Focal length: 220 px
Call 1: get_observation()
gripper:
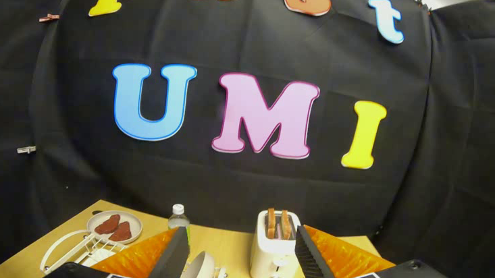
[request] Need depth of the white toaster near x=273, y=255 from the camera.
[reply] 44.0 cm from the camera.
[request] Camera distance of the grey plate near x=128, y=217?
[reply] Roughly 66.4 cm from the viewpoint.
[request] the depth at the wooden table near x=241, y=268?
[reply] The wooden table near x=241, y=268 sits about 53.3 cm away.
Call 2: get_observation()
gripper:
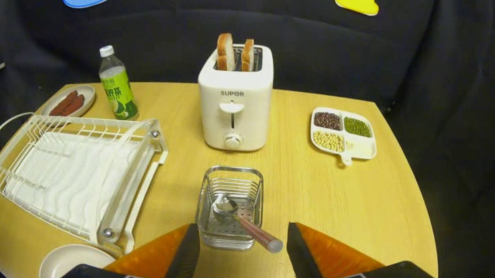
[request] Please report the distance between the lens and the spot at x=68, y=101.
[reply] I'd say 50.9 cm.
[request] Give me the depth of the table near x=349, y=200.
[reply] It's roughly 34.0 cm from the lens.
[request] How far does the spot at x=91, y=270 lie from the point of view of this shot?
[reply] Estimated at 6.1 cm.
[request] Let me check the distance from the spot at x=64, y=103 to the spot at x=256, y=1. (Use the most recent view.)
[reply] About 66.3 cm.
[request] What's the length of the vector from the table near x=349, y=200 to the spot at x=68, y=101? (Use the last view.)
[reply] Around 79.1 cm.
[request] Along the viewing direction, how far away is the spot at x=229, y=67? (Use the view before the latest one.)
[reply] I'd estimate 71.9 cm.
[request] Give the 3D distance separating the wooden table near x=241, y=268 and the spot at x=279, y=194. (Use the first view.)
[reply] 35.5 cm
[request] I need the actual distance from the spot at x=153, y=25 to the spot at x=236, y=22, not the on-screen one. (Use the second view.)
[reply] Best guess: 25.0 cm.
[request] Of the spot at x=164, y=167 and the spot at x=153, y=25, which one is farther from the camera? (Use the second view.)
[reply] That's the spot at x=153, y=25.
